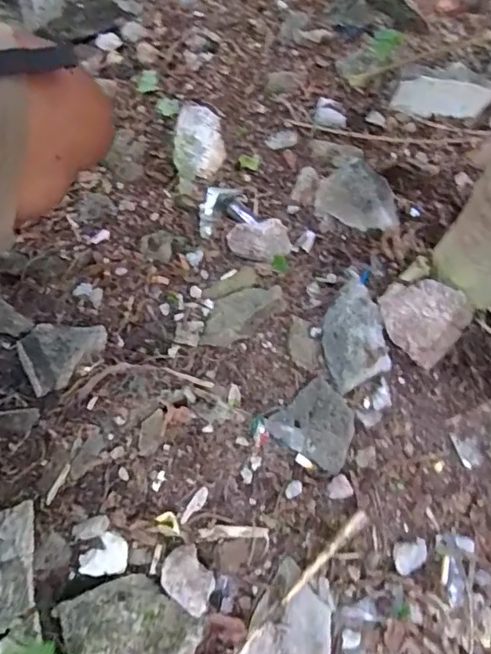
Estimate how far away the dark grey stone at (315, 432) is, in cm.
58.4
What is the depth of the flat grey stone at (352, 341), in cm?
61.2
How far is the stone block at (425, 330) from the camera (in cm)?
61.1
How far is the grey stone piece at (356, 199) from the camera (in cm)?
68.2
